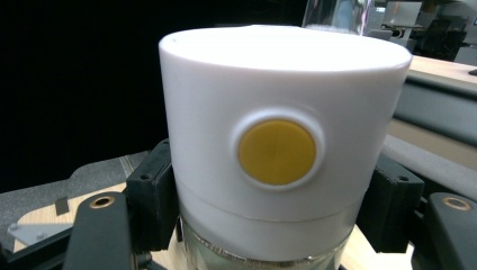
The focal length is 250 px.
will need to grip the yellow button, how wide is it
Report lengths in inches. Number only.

0.6

